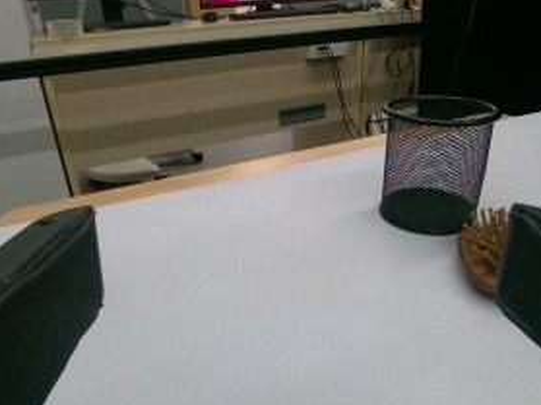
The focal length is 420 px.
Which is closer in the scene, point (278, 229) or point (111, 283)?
point (111, 283)

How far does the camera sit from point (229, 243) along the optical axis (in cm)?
36.2

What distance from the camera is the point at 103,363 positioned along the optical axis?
24.2 cm

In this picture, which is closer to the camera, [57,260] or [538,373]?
[57,260]

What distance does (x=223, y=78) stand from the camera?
1.486 m

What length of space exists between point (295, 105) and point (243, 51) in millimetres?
517

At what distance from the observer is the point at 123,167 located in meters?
1.976

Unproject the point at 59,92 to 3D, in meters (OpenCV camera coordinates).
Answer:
(-0.664, -0.348, 1.284)

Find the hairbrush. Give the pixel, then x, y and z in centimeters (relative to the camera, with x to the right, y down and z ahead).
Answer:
[487,245], at (15.6, 3.1, 31.0)

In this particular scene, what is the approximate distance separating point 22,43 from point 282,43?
0.751 metres

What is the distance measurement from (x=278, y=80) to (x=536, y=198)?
1.268 meters

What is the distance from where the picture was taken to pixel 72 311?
3.07 inches

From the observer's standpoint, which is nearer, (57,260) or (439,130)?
(57,260)

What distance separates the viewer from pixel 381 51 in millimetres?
1702

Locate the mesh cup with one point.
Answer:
[435, 163]

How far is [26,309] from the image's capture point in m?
0.063

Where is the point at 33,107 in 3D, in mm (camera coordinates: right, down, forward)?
(-721, -290, 1242)

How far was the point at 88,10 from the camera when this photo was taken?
185.0 cm

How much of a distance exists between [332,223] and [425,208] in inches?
3.17
